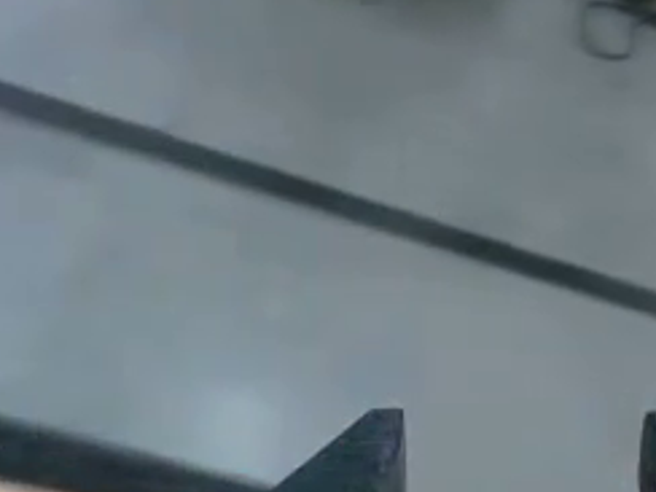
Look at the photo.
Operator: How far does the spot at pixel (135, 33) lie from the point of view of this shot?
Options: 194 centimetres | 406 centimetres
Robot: 194 centimetres
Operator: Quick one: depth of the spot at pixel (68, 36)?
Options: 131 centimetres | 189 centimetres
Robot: 189 centimetres
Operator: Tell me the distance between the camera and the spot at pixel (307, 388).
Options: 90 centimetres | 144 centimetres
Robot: 144 centimetres
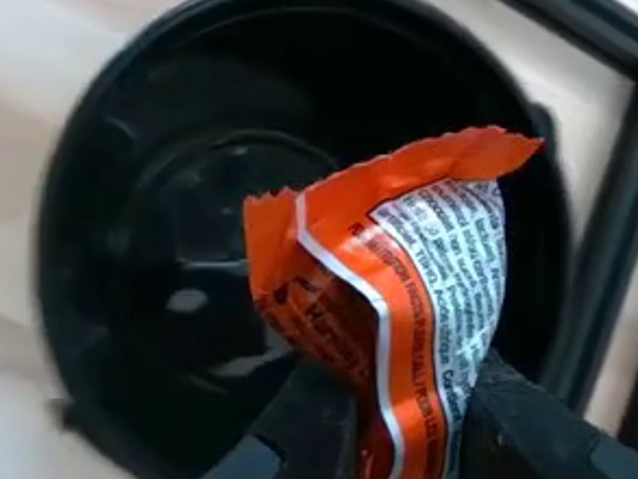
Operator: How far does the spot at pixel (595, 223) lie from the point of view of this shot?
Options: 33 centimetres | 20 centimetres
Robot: 33 centimetres
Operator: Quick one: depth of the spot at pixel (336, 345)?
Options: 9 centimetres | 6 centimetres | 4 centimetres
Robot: 9 centimetres
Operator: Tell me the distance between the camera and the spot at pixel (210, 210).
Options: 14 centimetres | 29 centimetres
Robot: 29 centimetres
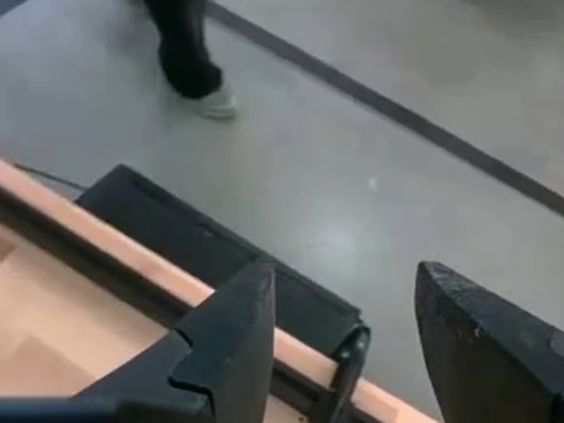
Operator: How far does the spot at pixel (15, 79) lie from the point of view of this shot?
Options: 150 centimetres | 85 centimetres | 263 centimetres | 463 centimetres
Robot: 150 centimetres
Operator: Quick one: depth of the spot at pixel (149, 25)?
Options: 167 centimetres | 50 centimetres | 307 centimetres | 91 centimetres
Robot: 167 centimetres
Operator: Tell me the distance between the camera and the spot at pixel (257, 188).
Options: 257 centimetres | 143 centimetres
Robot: 143 centimetres
